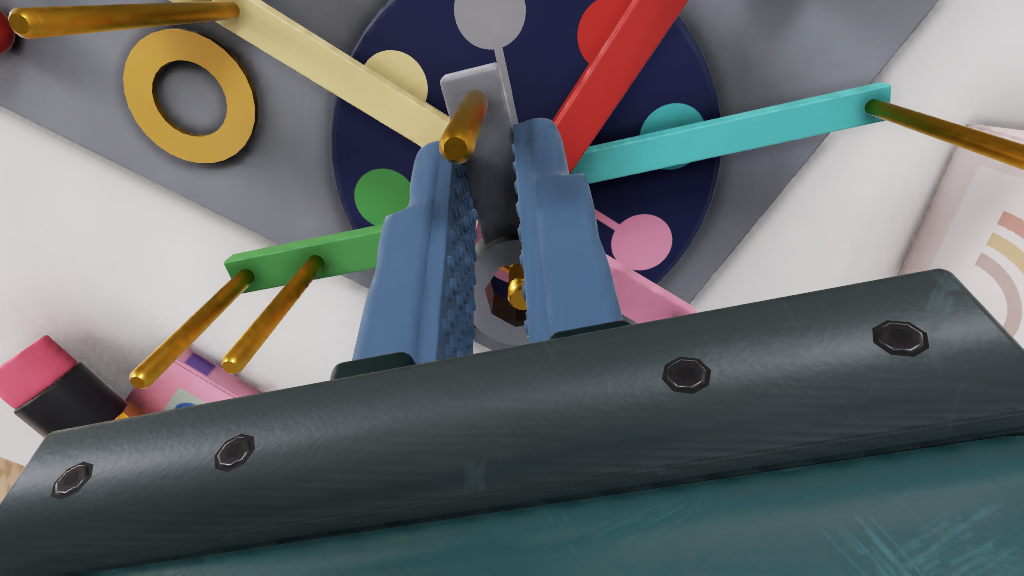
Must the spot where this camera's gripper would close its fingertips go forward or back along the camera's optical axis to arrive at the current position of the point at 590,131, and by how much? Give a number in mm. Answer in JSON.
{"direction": "forward", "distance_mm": 53}

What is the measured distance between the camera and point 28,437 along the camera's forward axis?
0.385 meters

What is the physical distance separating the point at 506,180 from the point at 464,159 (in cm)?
4.6

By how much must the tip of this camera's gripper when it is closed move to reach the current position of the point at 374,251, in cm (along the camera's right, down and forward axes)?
(-4.5, 1.8, 6.3)

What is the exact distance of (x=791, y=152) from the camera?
0.281 metres

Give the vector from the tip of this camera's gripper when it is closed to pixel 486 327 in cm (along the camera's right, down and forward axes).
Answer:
(-0.2, 4.2, 1.2)

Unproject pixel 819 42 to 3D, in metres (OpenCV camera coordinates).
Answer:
(0.136, -0.108, 0.259)

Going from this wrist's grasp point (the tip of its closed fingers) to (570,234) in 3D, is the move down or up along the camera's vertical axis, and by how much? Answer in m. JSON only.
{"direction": "down", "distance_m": 0.022}

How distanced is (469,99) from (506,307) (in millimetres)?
63

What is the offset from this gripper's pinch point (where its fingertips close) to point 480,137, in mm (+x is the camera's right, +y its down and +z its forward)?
(-3, -5, -8)

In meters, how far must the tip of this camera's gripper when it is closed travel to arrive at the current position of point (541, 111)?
0.115

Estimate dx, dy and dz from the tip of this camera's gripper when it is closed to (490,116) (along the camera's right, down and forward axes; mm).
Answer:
(0, -9, -10)

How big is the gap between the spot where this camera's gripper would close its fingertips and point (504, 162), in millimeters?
6

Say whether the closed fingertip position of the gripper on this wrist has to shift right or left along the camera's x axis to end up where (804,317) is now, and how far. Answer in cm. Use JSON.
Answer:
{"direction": "right", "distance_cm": 3.6}

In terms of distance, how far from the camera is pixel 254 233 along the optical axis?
0.316 meters

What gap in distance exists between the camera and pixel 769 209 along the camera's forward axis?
303 millimetres

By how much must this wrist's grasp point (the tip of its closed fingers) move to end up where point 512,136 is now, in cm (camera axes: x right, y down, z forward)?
(0.5, -0.5, -0.8)

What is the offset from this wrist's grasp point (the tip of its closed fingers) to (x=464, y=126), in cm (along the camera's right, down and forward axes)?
(-0.4, 0.3, -4.7)

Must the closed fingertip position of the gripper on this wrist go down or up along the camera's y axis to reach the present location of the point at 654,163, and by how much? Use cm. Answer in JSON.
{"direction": "up", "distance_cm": 2.0}
